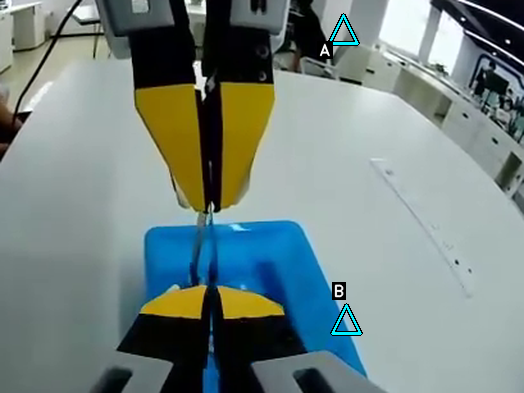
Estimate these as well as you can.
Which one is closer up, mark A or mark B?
mark B
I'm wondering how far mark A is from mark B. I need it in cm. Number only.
441.7
